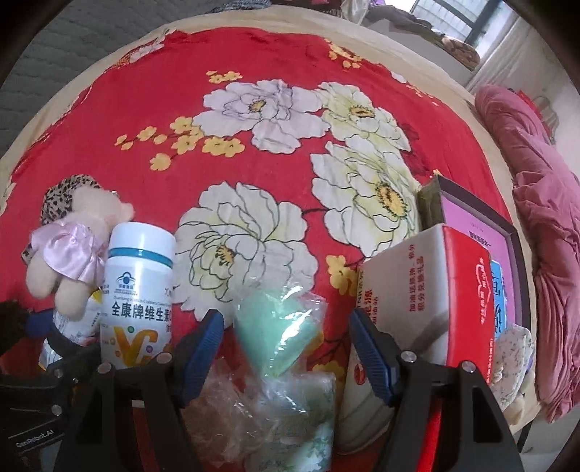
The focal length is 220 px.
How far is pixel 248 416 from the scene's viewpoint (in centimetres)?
8.9

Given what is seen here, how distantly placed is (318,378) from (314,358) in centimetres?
1.8

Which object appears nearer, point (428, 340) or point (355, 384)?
point (428, 340)

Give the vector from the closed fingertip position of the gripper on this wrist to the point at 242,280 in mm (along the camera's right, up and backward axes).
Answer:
(-31, 18, -16)

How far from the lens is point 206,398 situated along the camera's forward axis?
0.295 ft

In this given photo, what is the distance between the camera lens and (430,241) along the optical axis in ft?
0.324

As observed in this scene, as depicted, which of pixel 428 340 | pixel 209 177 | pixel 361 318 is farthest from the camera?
pixel 209 177

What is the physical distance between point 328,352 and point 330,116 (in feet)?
0.859

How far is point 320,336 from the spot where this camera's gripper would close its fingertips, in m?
0.032

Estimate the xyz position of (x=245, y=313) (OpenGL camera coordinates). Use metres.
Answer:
(-0.020, -0.029, -0.103)

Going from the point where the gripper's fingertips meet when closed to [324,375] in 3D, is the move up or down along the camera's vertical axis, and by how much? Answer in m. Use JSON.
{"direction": "down", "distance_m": 0.041}

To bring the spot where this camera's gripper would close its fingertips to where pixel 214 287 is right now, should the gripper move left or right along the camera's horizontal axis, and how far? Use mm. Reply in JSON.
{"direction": "left", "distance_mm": 50}

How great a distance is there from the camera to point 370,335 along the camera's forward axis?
0.090 meters

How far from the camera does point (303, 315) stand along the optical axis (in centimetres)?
10.1

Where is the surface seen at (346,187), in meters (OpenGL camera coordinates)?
(0.054, 0.062, -0.195)

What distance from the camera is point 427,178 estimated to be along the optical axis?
0.242 meters

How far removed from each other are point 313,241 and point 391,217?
88mm

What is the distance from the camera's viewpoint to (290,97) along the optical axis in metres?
0.241

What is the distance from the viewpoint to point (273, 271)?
152 mm

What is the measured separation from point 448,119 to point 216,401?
614mm

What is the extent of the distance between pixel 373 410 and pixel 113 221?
0.209 metres

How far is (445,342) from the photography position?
0.076 metres

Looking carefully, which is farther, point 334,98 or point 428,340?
point 334,98

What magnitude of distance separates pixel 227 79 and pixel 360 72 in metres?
0.263

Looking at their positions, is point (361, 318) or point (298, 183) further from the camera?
point (298, 183)

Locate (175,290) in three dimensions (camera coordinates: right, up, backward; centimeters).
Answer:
(-7.7, -2.5, -13.7)

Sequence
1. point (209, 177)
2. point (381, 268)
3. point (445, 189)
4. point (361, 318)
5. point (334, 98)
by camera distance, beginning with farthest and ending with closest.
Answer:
point (334, 98) → point (445, 189) → point (209, 177) → point (381, 268) → point (361, 318)
